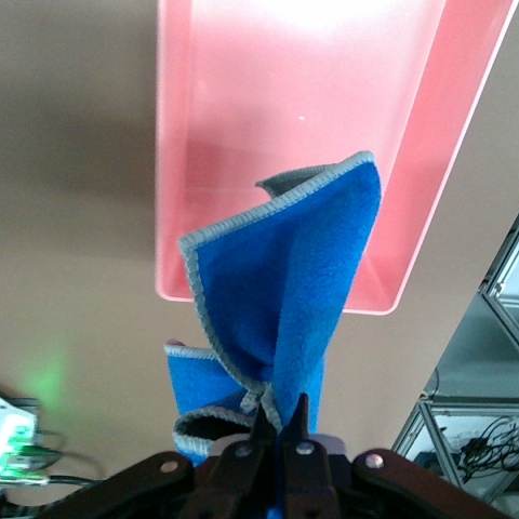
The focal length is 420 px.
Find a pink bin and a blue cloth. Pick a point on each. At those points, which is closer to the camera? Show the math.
Pink bin: pixel (273, 87), depth ~ 39.6 cm
Blue cloth: pixel (270, 270), depth ~ 14.9 cm
Compare the depths: 14.9 < 39.6
Closer to the camera: blue cloth
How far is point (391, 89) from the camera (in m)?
0.415
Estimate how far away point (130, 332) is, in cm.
54.5
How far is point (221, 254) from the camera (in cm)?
14.0
